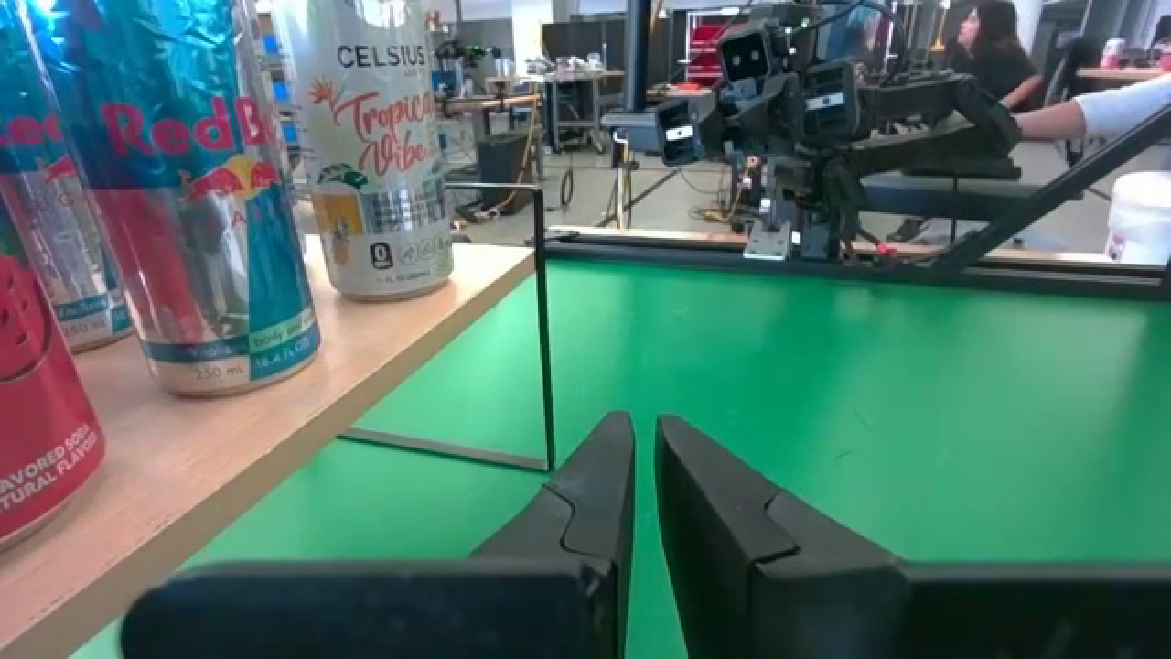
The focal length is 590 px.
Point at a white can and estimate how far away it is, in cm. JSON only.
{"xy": [352, 39], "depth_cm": 21.9}
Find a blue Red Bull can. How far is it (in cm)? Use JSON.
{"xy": [152, 63], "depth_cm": 15.4}
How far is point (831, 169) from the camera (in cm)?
66.3
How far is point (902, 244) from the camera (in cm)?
73.9
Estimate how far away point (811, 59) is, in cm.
55.9
